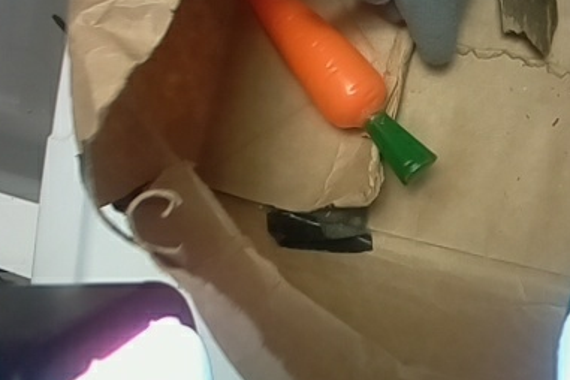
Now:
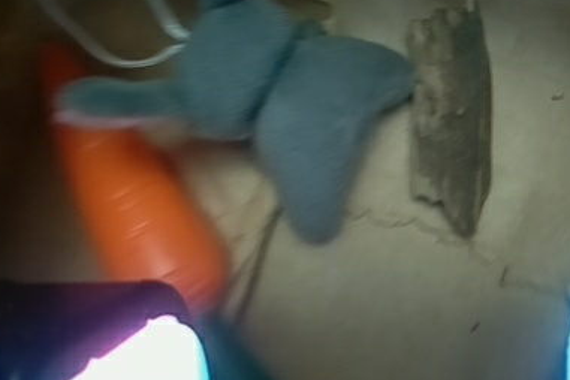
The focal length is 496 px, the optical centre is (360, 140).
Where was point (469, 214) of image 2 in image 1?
[543, 38]
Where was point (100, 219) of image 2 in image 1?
[302, 63]
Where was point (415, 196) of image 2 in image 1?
[504, 33]
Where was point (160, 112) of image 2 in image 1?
out of view
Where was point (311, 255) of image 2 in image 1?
[436, 82]
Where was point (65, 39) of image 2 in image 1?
out of view
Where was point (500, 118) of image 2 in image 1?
out of view
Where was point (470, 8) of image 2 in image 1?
out of view
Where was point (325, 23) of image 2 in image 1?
out of view
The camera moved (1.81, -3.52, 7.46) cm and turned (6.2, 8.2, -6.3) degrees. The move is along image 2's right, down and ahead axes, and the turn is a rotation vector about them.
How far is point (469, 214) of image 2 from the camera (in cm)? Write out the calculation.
In image 1: (543, 38)
Lens distortion: small
With the camera's turn undone = (543, 38) rotated by (-6.2, -8.2, 6.3) degrees = (471, 112)
Parallax in y = 112 - 214 = -102 px
Pixels from centre = 112 - 140 = -28 px
Depth = (focal length · move down - pixels from centre · move ahead) / parallax = (496 · (-3.52) - (-28) · 7.46) / (-102) = (-1745.92 - (-208.88)) / (-102) = -1537.04 / (-102) = 15.1 cm
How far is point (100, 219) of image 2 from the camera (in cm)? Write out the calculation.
In image 1: (302, 63)
Lens distortion: small
With the camera's turn undone = (302, 63) rotated by (-6.2, -8.2, 6.3) degrees = (236, 106)
Parallax in x = 236 - 100 = 136 px
Pixels from centre = 236 - 360 = -124 px
Depth = (focal length · move right - pixels from centre · move ahead) / parallax = (496 · 1.81 - (-124) · 7.46) / 136 = (897.76 - (-925.04)) / 136 = 1822.8 / 136 = 13.4 cm
